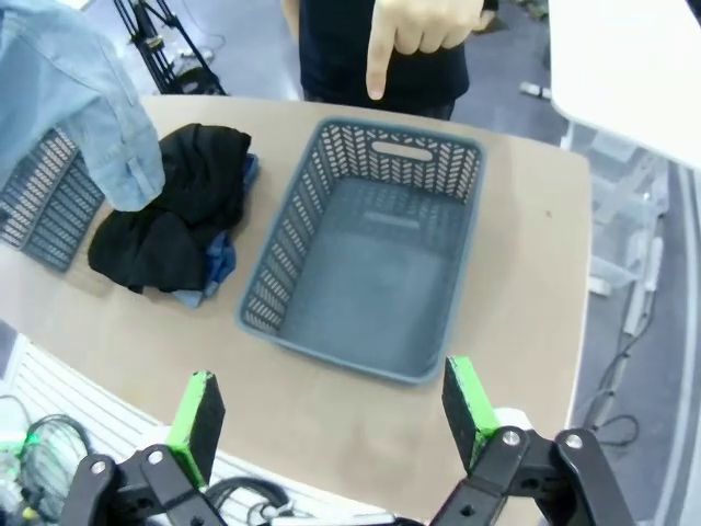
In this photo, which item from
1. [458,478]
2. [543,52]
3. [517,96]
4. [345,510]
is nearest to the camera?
[458,478]

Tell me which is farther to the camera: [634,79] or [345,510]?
[634,79]

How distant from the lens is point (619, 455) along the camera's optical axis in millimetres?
1118

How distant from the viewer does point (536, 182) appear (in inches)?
22.54

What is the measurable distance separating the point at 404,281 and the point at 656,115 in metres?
0.676

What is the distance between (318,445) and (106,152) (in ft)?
1.389

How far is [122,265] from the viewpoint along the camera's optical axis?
0.532 metres

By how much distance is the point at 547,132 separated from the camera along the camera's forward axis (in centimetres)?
168.6

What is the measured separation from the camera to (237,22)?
2343mm

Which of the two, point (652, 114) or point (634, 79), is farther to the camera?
point (634, 79)

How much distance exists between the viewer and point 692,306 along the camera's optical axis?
1.253m

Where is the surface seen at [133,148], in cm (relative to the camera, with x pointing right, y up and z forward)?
(-23.7, 13.6, 37.6)

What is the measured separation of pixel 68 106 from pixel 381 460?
0.529 meters

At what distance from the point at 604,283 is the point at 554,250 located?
3.619 ft

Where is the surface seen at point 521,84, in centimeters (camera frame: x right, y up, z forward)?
(89.4, 98.1, 179.0)

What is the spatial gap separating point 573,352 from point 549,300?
0.079 meters

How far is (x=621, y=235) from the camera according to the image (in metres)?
1.408

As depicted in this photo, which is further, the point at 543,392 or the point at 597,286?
the point at 597,286

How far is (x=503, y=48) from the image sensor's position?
6.413 ft

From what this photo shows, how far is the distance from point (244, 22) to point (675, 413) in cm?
328.6

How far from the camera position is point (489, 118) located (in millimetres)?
1747

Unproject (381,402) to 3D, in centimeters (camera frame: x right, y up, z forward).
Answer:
(3.9, -16.2, 48.0)

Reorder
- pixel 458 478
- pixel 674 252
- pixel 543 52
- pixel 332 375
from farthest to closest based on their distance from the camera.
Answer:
pixel 543 52 > pixel 674 252 > pixel 332 375 > pixel 458 478
